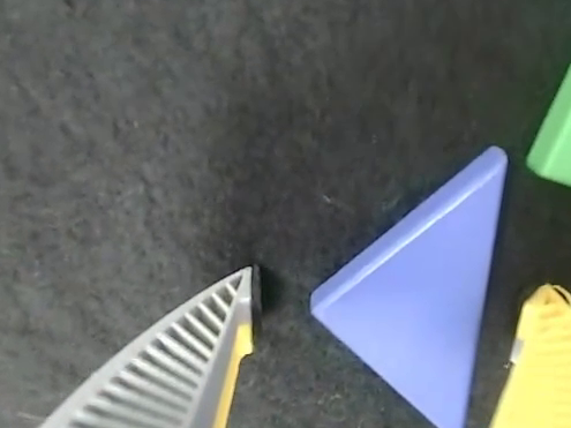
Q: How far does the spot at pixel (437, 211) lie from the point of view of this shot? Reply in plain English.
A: Approximately 9.9 centimetres.
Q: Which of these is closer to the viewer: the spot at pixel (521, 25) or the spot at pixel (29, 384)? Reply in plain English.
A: The spot at pixel (521, 25) is closest.
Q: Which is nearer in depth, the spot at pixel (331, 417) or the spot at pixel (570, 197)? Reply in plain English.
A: Going with the spot at pixel (570, 197).
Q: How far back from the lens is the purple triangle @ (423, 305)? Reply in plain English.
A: About 10.7 centimetres.
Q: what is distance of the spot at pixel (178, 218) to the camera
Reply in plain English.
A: Roughly 10.4 centimetres from the viewpoint.
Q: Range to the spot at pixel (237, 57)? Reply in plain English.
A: Roughly 9.1 centimetres.
